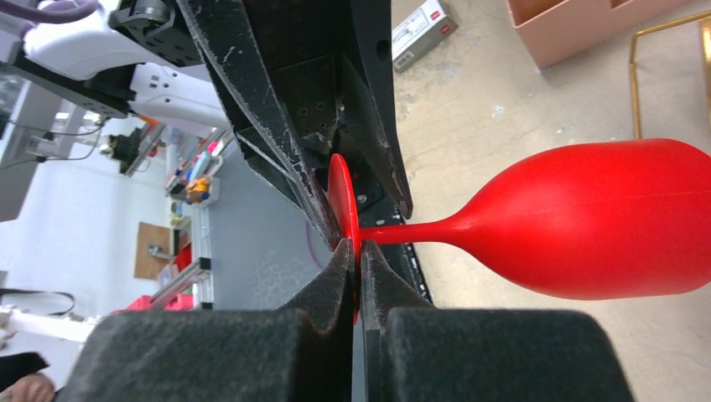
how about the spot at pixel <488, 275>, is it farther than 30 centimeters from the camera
Yes

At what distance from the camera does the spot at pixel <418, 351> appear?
3.2 centimeters

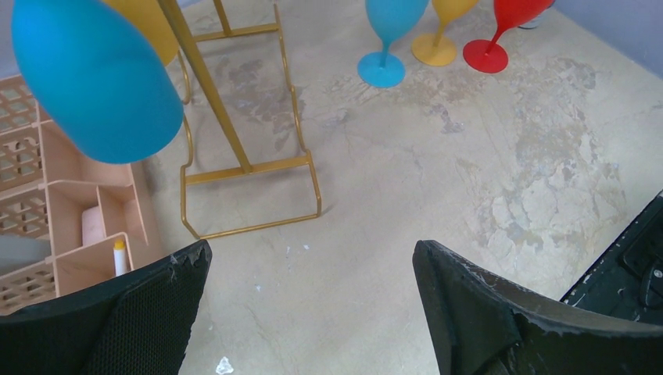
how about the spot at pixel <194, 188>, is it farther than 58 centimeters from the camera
No

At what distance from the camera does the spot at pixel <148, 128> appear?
23.9 centimeters

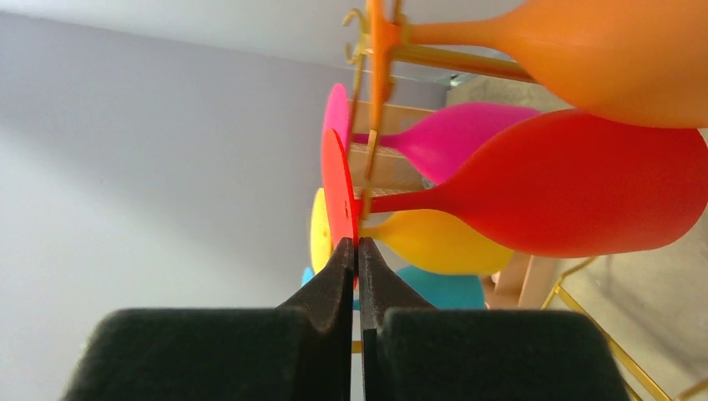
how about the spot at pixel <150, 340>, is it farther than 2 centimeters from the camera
Yes

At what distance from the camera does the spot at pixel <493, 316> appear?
3.4 centimeters

